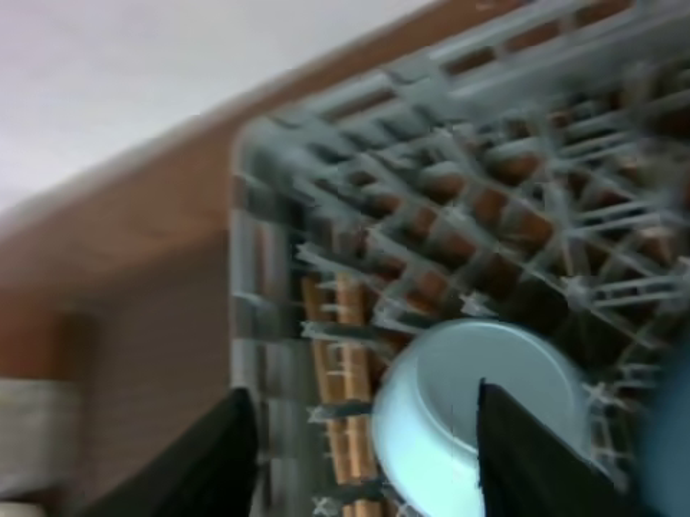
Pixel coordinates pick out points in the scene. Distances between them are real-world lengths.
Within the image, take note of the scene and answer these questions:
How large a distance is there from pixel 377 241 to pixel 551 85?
0.555ft

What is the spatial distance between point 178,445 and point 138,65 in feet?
1.592

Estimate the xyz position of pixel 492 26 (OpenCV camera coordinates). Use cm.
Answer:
(9.2, -14.4, 28.5)

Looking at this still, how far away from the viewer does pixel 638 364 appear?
27.0 centimetres

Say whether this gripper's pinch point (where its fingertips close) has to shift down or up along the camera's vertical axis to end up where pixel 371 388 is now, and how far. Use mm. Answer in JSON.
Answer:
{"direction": "down", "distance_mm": 67}

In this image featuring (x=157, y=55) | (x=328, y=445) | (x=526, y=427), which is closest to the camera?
(x=526, y=427)

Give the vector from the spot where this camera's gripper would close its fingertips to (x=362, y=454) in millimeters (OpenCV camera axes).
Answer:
(11, 111, 249)

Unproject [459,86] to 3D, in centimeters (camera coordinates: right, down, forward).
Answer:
(8.1, -12.1, 32.5)

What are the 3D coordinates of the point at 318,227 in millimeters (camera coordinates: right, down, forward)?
(-23, -28, 423)

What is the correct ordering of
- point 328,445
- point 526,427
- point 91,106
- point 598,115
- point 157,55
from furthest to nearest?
point 91,106
point 157,55
point 328,445
point 598,115
point 526,427

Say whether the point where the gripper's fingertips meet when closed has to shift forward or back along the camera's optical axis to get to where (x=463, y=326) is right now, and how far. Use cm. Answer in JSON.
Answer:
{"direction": "forward", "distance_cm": 17.1}

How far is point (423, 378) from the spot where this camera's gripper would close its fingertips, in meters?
0.153

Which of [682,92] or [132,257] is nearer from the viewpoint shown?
[682,92]

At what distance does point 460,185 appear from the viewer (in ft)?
1.177

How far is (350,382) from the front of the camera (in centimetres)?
35.9

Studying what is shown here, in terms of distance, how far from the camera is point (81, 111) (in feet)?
1.719

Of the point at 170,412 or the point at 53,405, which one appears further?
the point at 53,405

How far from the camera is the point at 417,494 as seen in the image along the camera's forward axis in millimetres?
234

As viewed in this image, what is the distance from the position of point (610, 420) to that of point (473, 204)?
6.67 inches

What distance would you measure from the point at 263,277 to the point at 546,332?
20.7 centimetres

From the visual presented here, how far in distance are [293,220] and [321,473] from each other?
20.5cm

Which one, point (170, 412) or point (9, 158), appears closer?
point (170, 412)

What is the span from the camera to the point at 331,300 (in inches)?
15.83

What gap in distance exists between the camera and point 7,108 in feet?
1.668

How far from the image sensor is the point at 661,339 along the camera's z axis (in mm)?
266

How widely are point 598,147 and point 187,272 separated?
40.9 cm

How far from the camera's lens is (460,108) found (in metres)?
0.342
